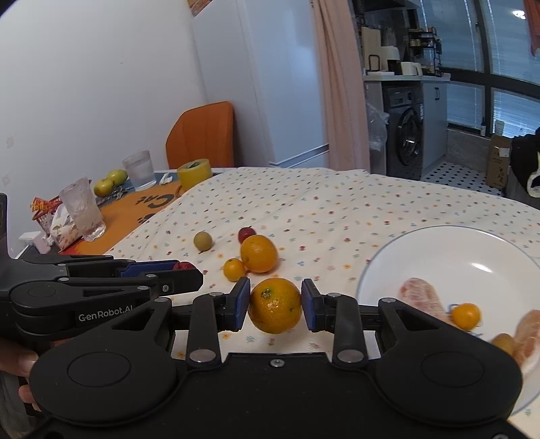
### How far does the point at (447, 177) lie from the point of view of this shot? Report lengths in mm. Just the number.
1891

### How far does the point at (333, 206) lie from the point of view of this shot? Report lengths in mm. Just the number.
381

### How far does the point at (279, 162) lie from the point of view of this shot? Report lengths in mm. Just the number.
1054

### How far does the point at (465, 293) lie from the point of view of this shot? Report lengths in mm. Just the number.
188

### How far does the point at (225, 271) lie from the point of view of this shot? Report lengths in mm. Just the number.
275

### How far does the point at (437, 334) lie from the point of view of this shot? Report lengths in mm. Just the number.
58

